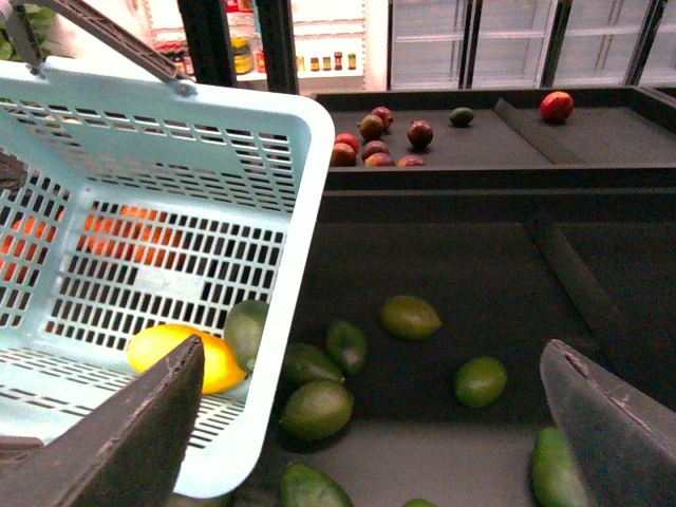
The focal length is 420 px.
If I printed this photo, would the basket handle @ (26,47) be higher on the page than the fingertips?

yes

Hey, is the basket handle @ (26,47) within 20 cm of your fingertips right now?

no

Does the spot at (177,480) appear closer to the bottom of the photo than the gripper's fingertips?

yes

